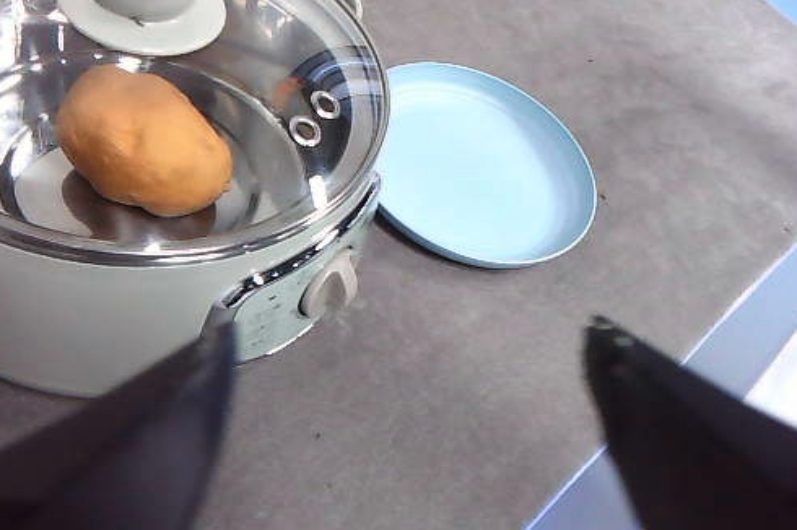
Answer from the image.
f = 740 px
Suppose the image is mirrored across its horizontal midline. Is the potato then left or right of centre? Left.
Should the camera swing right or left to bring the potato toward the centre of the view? Left.
